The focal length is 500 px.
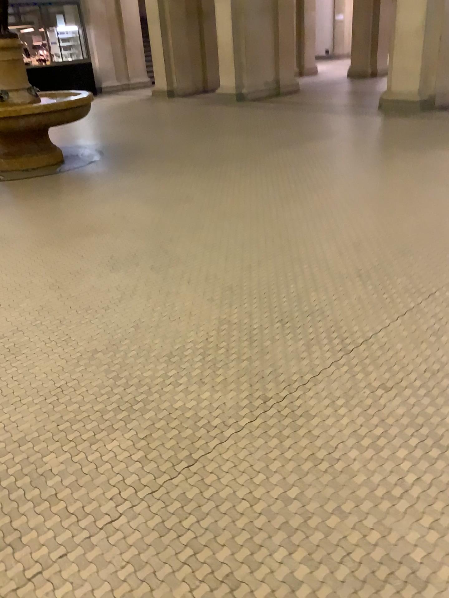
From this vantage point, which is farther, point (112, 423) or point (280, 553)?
point (112, 423)

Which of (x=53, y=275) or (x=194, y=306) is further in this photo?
(x=53, y=275)

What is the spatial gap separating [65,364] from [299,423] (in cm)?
115

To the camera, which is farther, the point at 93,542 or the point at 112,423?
the point at 112,423

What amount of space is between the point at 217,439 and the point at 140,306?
3.89 ft

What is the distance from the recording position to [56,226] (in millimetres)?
4258

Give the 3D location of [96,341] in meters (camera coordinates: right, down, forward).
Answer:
(-0.65, 0.25, 2.55)

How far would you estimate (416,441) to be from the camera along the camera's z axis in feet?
5.84

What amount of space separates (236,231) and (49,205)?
6.84 feet

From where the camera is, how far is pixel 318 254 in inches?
131

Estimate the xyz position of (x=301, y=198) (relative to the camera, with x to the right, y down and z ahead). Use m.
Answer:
(0.70, -0.84, 4.43)

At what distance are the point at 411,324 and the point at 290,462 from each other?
3.60ft

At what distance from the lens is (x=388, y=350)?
2.29 meters

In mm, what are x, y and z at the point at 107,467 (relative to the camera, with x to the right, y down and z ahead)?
(-415, 626, 1779)

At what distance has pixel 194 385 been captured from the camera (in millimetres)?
2168

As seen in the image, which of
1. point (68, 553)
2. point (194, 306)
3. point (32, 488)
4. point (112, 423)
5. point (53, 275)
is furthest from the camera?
point (53, 275)

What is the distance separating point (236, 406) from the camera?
2.03 meters

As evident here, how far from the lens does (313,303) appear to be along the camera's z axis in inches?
107

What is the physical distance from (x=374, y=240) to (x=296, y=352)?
151 cm

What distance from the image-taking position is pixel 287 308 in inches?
106

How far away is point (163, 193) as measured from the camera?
485cm

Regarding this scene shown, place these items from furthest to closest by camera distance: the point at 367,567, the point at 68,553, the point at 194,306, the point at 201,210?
the point at 201,210 > the point at 194,306 > the point at 68,553 > the point at 367,567

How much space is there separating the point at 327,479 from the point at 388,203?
3.04 metres
